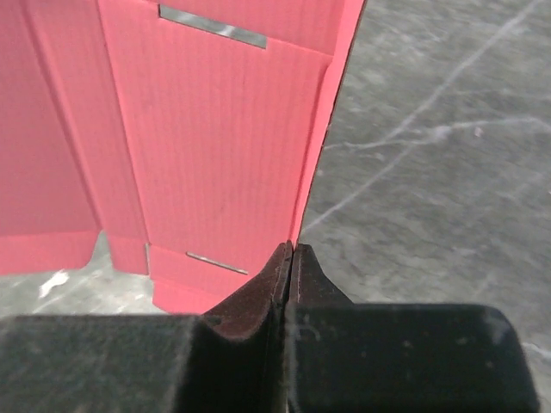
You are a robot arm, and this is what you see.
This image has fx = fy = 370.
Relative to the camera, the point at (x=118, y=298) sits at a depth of 35.8 centimetres.
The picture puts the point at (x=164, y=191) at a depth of 17.1 centimetres.
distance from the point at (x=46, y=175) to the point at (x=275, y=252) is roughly 10.9 centimetres
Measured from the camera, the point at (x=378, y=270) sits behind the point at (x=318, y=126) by 17.5 centimetres.
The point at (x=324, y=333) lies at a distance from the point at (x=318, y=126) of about 10.4 centimetres.
